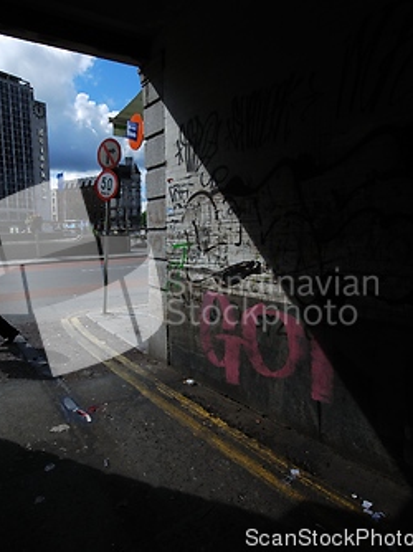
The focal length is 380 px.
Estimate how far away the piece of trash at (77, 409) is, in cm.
428.5
